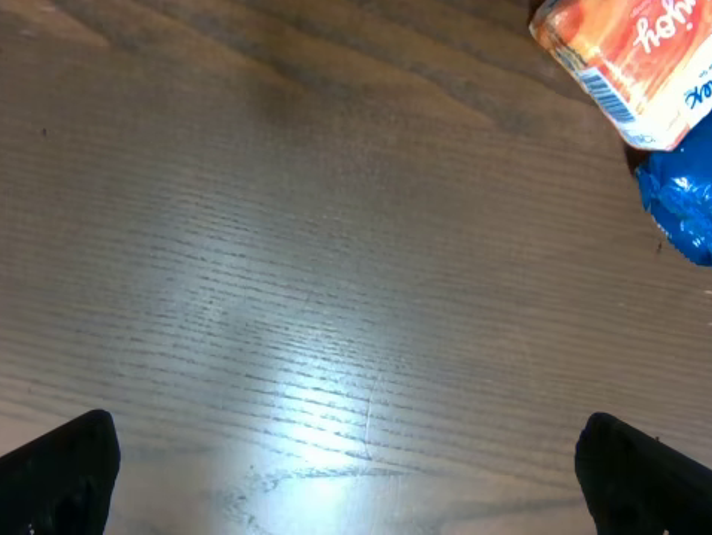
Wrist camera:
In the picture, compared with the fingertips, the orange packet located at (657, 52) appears higher.
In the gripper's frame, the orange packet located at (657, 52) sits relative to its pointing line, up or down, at 6.6 centimetres up.
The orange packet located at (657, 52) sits 17.5 centimetres from the camera.
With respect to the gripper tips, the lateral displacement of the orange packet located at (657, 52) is 11.5 centimetres right.
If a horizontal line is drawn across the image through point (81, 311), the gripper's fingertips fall below it.
